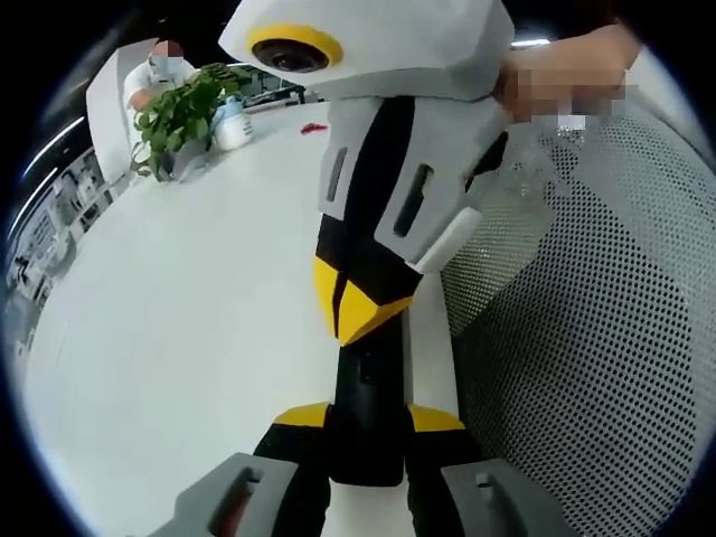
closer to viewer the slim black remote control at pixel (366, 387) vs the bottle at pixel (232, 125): the slim black remote control
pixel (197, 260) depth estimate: 22.4cm
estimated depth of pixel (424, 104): 6.0cm
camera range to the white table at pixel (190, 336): 16.5cm
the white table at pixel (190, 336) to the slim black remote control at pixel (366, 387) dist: 16.8cm
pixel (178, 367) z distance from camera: 14.5cm
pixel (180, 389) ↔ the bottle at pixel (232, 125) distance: 59.9cm
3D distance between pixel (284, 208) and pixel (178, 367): 22.0cm
